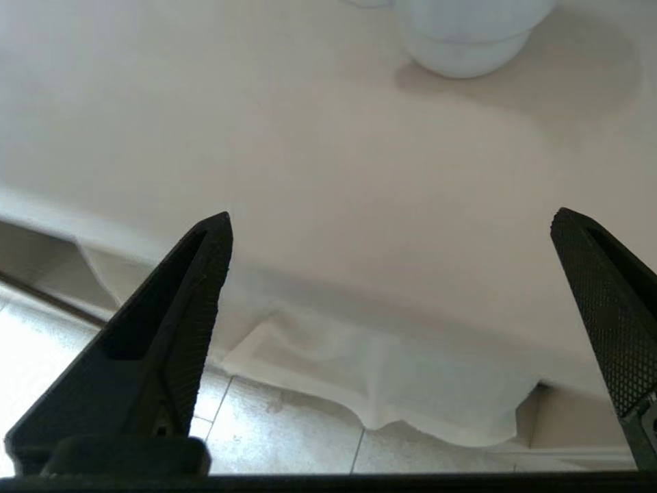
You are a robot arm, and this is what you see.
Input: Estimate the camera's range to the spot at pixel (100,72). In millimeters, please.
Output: Its depth is about 238 millimeters.
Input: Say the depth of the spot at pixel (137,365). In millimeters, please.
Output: About 71 millimeters.
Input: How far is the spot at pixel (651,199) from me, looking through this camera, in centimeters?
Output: Depth: 16.8 centimeters.
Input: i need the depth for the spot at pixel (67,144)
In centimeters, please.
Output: It's 21.8 centimeters away.
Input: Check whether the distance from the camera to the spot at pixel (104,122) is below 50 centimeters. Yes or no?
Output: Yes.
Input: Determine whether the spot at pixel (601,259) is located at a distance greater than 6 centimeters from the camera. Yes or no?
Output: Yes.
